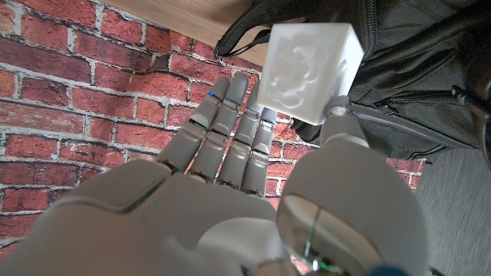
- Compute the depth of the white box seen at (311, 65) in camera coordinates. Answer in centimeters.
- about 9.9 cm
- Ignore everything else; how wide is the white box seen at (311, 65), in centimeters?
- about 5.6 cm
